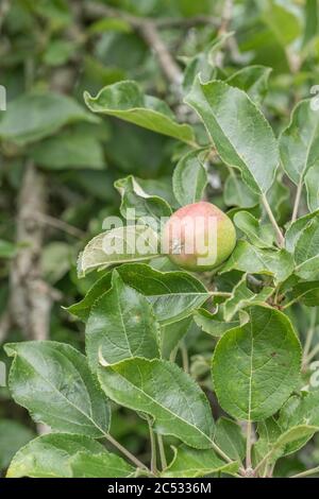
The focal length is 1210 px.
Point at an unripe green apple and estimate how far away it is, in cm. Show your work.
Position in the image: (199, 237)
Opposite edges: (163, 243), (235, 230)
Size in pixels = √((235 - 163)² + (243 - 230)²) = 73 px
True size ≈ 4.1 cm
Depth = focal length · true size / size in pixels = 1210 · 4.1 / 73 = 68.0 cm
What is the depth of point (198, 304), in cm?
67.7
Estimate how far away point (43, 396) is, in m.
0.672
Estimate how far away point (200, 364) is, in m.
0.829
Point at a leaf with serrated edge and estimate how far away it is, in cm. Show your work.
Position in the image: (155, 290)
Opposite edges: (69, 307), (208, 293)
Size in pixels = √((208 - 69)² + (307 - 293)²) = 140 px
True size ≈ 7.8 cm
Depth = focal length · true size / size in pixels = 1210 · 7.8 / 140 = 67.4 cm
